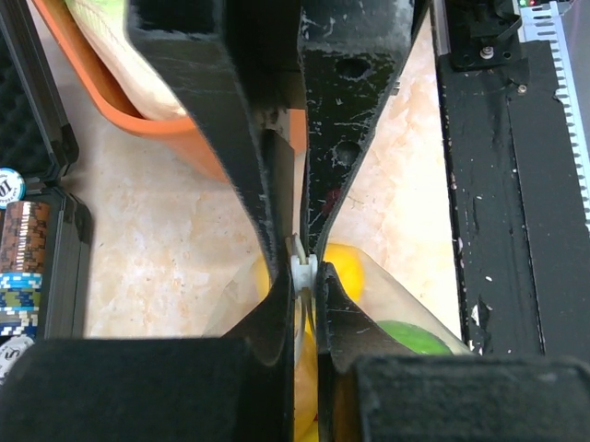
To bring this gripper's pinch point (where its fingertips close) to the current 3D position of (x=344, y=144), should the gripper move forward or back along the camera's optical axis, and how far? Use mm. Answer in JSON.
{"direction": "back", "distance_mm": 43}

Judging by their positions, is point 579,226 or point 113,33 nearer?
point 113,33

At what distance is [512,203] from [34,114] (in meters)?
0.451

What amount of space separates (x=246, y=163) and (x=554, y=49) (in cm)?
43.5

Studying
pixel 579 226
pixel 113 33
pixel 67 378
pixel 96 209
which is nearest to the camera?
pixel 67 378

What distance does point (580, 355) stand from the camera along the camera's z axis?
12.67 inches

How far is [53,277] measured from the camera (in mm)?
371

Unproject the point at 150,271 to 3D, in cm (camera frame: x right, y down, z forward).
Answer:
(-14.7, 5.1, 41.2)

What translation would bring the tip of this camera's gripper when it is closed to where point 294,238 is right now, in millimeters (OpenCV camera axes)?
(-6, -13, -2)

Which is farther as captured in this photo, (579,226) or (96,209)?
(96,209)

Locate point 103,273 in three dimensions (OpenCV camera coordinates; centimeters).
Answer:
(-19.8, 5.5, 41.9)

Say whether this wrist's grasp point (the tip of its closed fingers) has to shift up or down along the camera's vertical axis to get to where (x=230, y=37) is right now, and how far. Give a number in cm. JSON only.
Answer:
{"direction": "up", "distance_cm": 5.6}

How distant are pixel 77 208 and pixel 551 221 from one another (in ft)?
1.502

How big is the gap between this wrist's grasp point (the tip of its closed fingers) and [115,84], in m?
0.254

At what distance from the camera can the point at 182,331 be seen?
0.391m

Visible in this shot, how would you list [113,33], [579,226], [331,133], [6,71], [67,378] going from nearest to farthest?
1. [67,378]
2. [331,133]
3. [113,33]
4. [579,226]
5. [6,71]

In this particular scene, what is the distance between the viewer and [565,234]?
0.351m

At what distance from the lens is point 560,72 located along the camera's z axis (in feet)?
1.292

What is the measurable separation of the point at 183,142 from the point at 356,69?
22.7cm

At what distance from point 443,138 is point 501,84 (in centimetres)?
8.2

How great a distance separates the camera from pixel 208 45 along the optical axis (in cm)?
7.7

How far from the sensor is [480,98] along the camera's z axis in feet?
1.317

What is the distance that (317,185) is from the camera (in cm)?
12.0

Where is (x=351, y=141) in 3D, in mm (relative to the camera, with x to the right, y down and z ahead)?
(15, -21, 104)

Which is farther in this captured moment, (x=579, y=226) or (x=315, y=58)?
(x=579, y=226)

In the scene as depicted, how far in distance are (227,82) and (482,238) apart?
34.1cm

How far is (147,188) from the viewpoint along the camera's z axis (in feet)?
1.438
